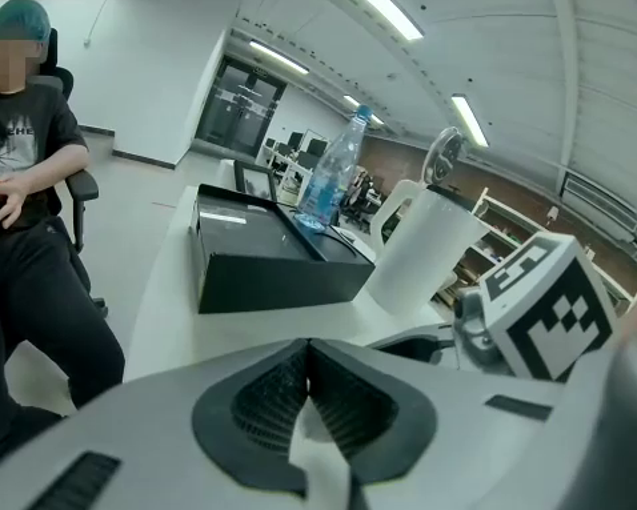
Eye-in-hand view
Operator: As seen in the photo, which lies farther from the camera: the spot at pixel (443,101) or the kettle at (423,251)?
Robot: Probably the spot at pixel (443,101).
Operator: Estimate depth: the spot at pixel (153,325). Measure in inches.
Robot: Estimated at 5.9 inches.
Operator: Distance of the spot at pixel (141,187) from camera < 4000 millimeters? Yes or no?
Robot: Yes
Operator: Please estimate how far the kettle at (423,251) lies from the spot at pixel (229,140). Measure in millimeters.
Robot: Estimated: 5355 millimeters.
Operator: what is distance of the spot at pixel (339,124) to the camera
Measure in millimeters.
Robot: Somewhere near 4610 millimeters.
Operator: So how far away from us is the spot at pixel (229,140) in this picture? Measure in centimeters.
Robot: That's 423.9 centimeters.
